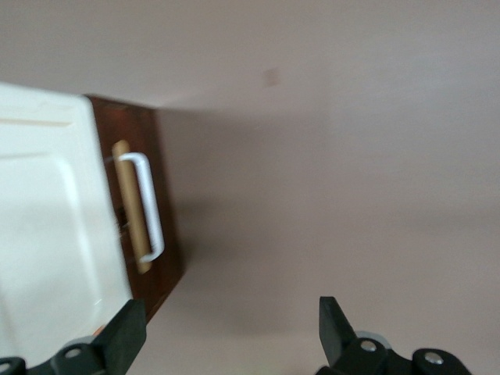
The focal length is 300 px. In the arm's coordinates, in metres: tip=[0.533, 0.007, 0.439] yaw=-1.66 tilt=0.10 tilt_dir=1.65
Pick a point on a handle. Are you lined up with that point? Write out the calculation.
Handle: pixel (149, 205)
Spot straight below the gripper: (267, 177)
Gap right in the image: about -0.187 m
Gap up in the image: about -0.028 m
Image right, in the arm's axes = (cos(yaw), sin(yaw)) = (cos(-1.66), sin(-1.66)) = (-0.089, -0.996)
Image up, in the arm's axes = (-sin(yaw), cos(yaw)) = (0.996, -0.089)
Move = gap right * image right + gap up * image up = -0.187 * (-0.089, -0.996) + (-0.028) * (0.996, -0.089) = (-0.011, 0.189) m
Goal = tip + move = (0.533, 0.007) + (-0.011, 0.189) = (0.522, 0.196) m
Distance to move = sqrt((-0.011)^2 + 0.189^2) = 0.189 m
Lined up (within 0.02 m)? 0.189 >= 0.02, so no
